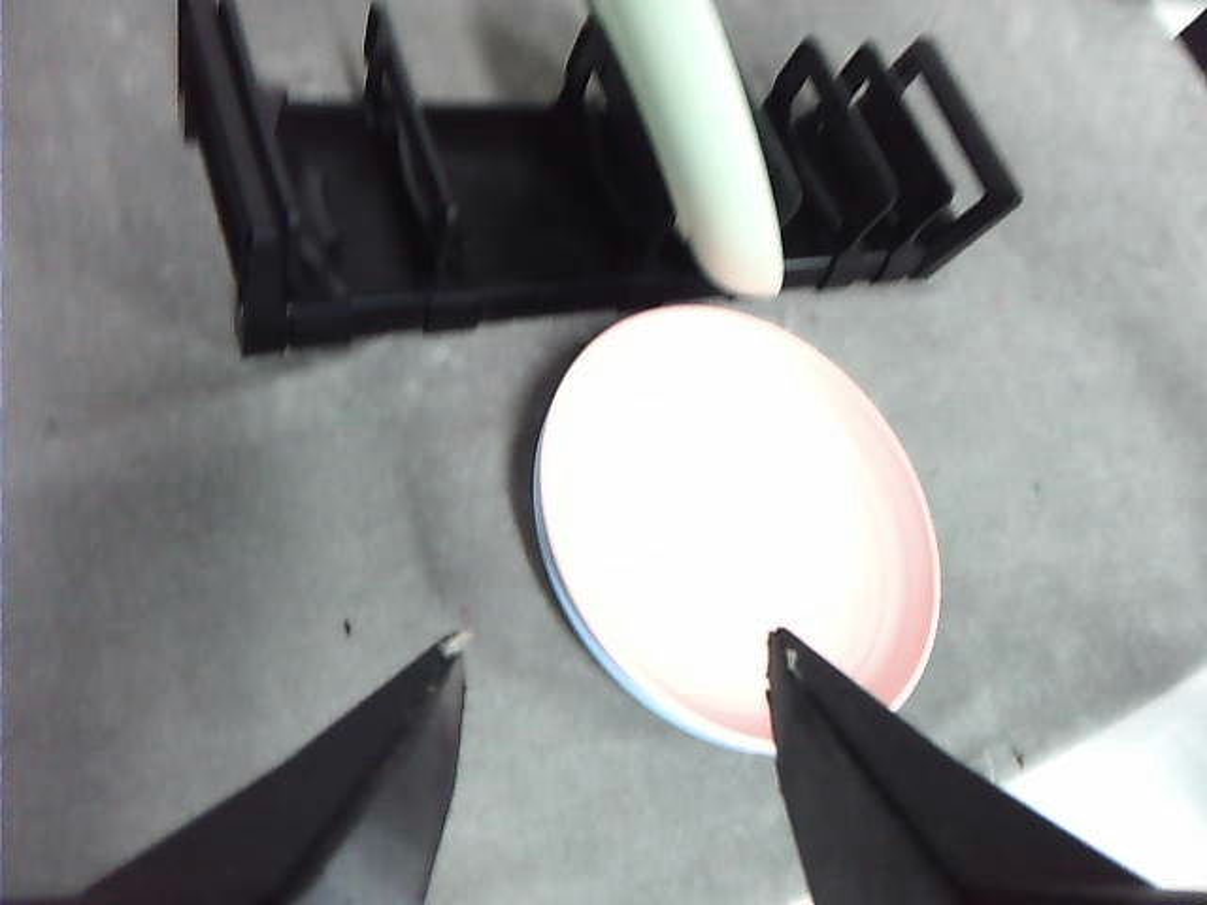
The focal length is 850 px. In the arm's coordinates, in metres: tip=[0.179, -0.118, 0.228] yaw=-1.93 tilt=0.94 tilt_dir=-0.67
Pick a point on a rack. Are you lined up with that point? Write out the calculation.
Rack: pixel (357, 244)
Where the gripper would land if it went straight down: (385, 826)
Gap right in the picture ~ -0.044 m
Gap up in the picture ~ 0.226 m
Picture right, in the arm's axes = (cos(yaw), sin(yaw)) = (cos(-1.93), sin(-1.93)) = (-0.352, -0.936)
Picture up, in the arm's axes = (-sin(yaw), cos(yaw)) = (0.936, -0.352)
Move = gap right * picture right + gap up * picture up = -0.044 * (-0.352, -0.936) + 0.226 * (0.936, -0.352) = (0.227, -0.038) m
Goal = tip + move = (0.179, -0.118) + (0.227, -0.038) = (0.406, -0.156) m
Distance to move = sqrt(0.227**2 + (-0.038)**2) = 0.230 m
Lined up (within 0.02 m)? 0.230 >= 0.02, so no
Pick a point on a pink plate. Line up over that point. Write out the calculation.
Pink plate: pixel (736, 511)
Where the gripper would land if it went straight down: (385, 826)
Gap right in the picture ~ 0.146 m
Gap up in the picture ~ 0.141 m
Picture right, in the arm's axes = (cos(yaw), sin(yaw)) = (cos(-1.93), sin(-1.93)) = (-0.352, -0.936)
Picture up, in the arm's axes = (-sin(yaw), cos(yaw)) = (0.936, -0.352)
Move = gap right * picture right + gap up * picture up = 0.146 * (-0.352, -0.936) + 0.141 * (0.936, -0.352) = (0.081, -0.186) m
Goal = tip + move = (0.179, -0.118) + (0.081, -0.186) = (0.260, -0.304) m
Distance to move = sqrt(0.081**2 + (-0.186)**2) = 0.203 m
Already lined up (within 0.02 m)? 0.203 >= 0.02, so no
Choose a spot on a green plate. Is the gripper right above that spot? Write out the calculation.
Green plate: pixel (700, 131)
Where the gripper would land if it went straight down: (385, 826)
Gap right in the picture ~ 0.060 m
Gap up in the picture ~ 0.210 m
Picture right, in the arm's axes = (cos(yaw), sin(yaw)) = (cos(-1.93), sin(-1.93)) = (-0.352, -0.936)
Picture up, in the arm's axes = (-sin(yaw), cos(yaw)) = (0.936, -0.352)
Move = gap right * picture right + gap up * picture up = 0.060 * (-0.352, -0.936) + 0.210 * (0.936, -0.352) = (0.175, -0.130) m
Goal = tip + move = (0.179, -0.118) + (0.175, -0.130) = (0.354, -0.248) m
Distance to move = sqrt(0.175**2 + (-0.130)**2) = 0.218 m
Lined up (within 0.02 m)? 0.218 >= 0.02, so no
